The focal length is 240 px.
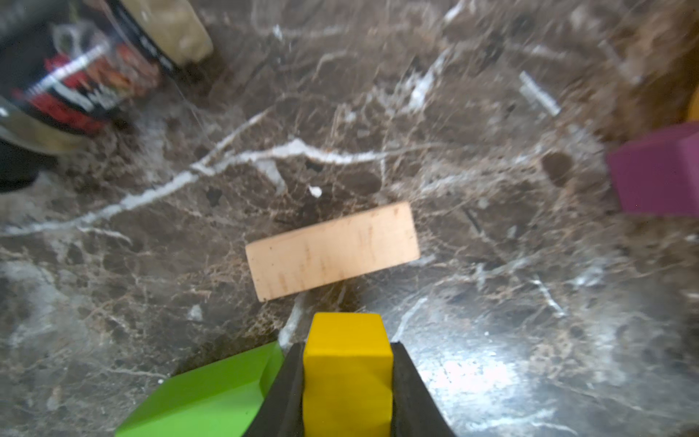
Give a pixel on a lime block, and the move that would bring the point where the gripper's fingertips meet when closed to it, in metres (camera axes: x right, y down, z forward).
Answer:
(212, 394), offset (-0.053, 0.015, 0.002)

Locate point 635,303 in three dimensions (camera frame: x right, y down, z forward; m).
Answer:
(0.151, 0.042, 0.127)

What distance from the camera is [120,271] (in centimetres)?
12.1

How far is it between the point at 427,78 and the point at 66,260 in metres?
0.196

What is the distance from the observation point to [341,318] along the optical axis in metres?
0.103

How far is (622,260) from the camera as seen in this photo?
0.126 m

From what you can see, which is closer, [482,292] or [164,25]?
[164,25]

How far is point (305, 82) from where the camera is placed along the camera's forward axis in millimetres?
118

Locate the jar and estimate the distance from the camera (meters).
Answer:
(75, 86), 0.086 meters

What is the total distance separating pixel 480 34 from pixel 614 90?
72 millimetres

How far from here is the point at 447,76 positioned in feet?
0.391

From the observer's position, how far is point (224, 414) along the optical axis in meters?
0.095

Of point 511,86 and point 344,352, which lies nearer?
point 344,352

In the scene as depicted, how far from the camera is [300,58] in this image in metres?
0.117

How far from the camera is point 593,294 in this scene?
0.127m

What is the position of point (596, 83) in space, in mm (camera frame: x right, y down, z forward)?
(123, -62, 121)

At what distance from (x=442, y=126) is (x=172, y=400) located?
165 mm

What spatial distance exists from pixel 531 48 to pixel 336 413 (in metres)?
0.170
